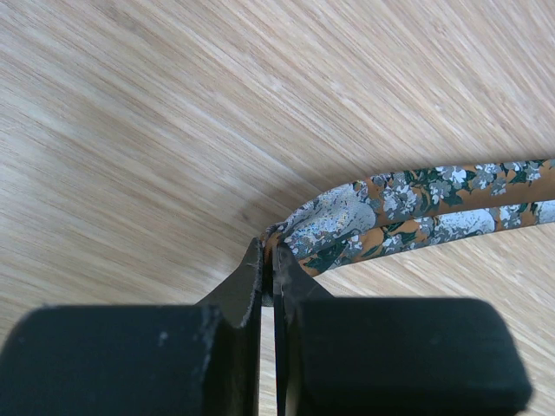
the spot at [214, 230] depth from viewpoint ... 16.5 centimetres.
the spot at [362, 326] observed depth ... 3.3 centimetres.
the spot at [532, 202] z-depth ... 23.0 centimetres.
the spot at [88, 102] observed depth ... 13.8 centimetres.
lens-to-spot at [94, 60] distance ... 13.6 centimetres.
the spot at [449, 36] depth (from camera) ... 19.6 centimetres.
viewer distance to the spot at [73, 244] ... 14.4 centimetres.
